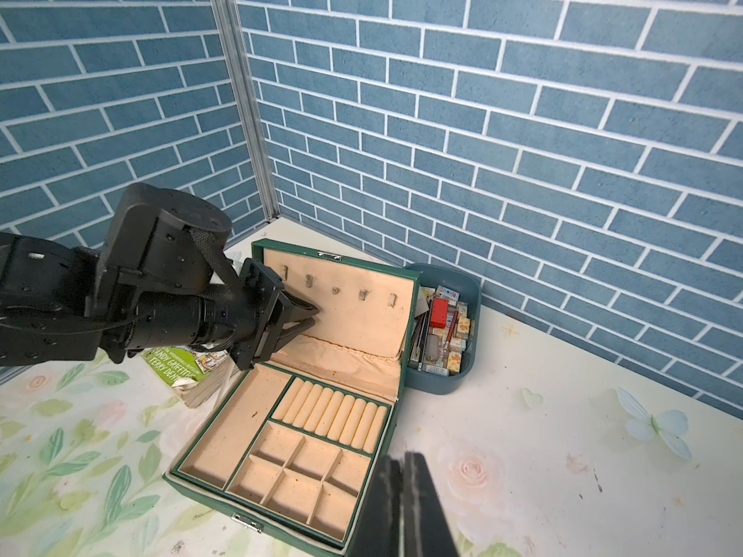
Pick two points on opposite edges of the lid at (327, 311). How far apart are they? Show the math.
Physical span ≈ 17.7 cm
Opposite edges: (314, 375), (340, 255)
Span in pixels = √((340 − 314)² + (375 − 255)²) = 123 px
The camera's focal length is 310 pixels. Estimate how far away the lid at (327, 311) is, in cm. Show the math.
Depth = focal length × physical span ÷ span in pixels = 310 × 17.7 ÷ 123 = 44.6 cm
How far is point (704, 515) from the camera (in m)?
0.415
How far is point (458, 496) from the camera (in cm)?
41.3
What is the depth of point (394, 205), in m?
0.685
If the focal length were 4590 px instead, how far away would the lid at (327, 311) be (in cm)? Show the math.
Depth = focal length × physical span ÷ span in pixels = 4590 × 17.7 ÷ 123 = 660.5 cm
